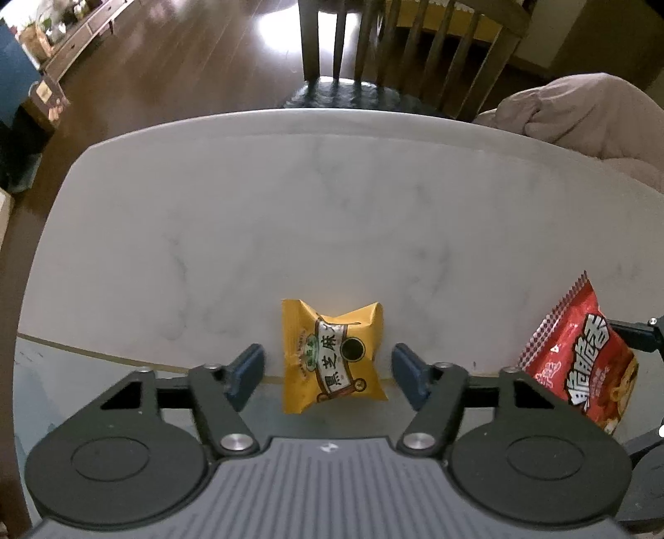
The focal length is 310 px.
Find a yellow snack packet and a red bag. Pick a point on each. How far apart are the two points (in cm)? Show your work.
Yellow snack packet: at (328, 352), depth ~ 14.3 cm
Red bag: at (575, 354), depth ~ 14.1 cm
Difference across the image ~ 15.2 cm
Depth difference = 14.3 - 14.1 = 0.2 cm
Total distance = sqrt(difference across the image**2 + depth difference**2) = sqrt(15.2**2 + 0.2**2) = 15.2 cm
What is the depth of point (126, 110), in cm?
120.4
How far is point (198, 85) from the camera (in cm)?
122.4
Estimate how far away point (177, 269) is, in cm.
17.6
